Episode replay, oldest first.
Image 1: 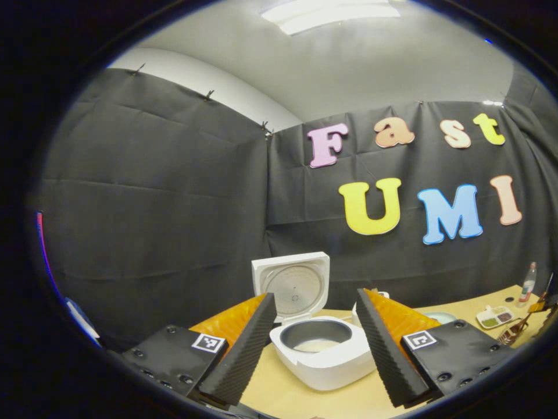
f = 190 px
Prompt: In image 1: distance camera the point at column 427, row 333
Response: Looking through the camera, the point at column 427, row 333 is about 0.048m away.

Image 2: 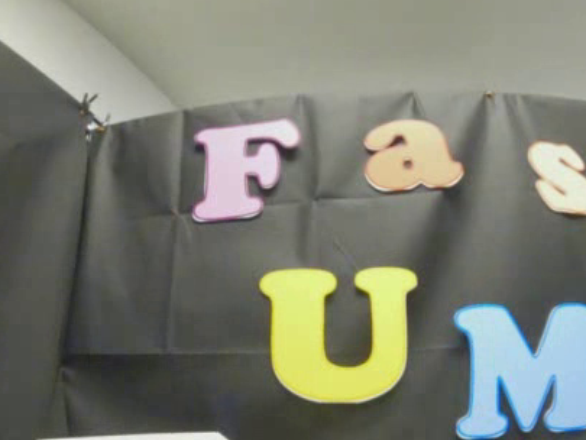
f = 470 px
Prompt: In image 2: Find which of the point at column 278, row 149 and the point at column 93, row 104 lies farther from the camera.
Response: Comparing the point at column 93, row 104 and the point at column 278, row 149, the more distant object is the point at column 93, row 104.

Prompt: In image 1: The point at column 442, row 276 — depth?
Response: The distance from the camera to the point at column 442, row 276 is 0.614m.

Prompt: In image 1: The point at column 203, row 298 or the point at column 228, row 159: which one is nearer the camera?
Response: Of the point at column 203, row 298 and the point at column 228, row 159, nearest the camera position is the point at column 203, row 298.

